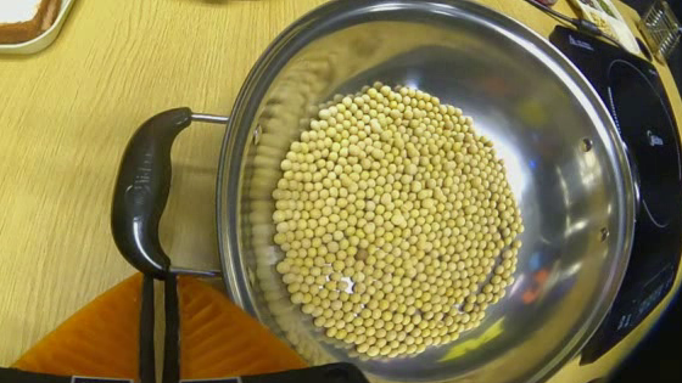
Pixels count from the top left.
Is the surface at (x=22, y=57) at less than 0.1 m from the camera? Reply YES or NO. NO.
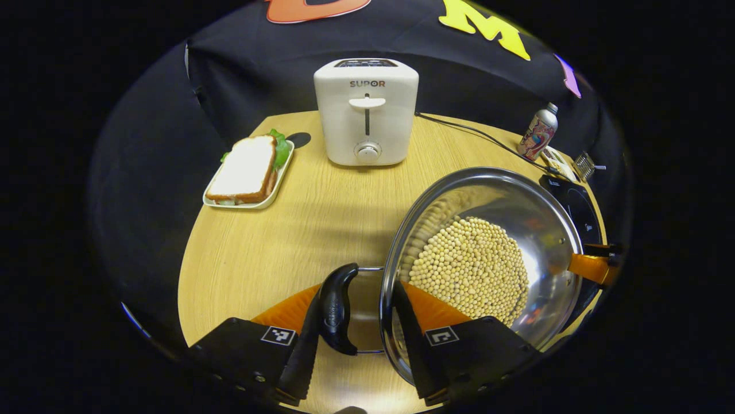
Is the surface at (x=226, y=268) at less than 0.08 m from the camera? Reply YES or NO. NO.
